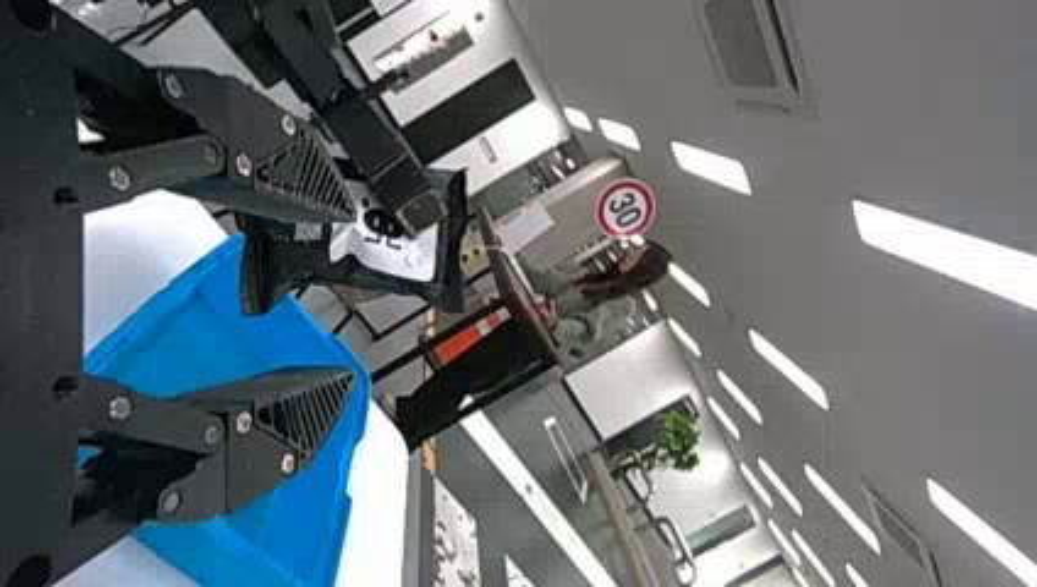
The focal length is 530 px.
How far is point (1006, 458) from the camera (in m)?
2.96
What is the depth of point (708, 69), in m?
3.66
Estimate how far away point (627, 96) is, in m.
5.41
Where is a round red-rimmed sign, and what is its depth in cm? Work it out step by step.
Position in the image: (624, 211)
Edges: (597, 207), (654, 207)
Apparent span = 654 - 597 = 57 px
Real span ≈ 41.6 cm
Distance = focal length * real span / apparent span = 530 * 41.6 / 57 = 386.8 cm
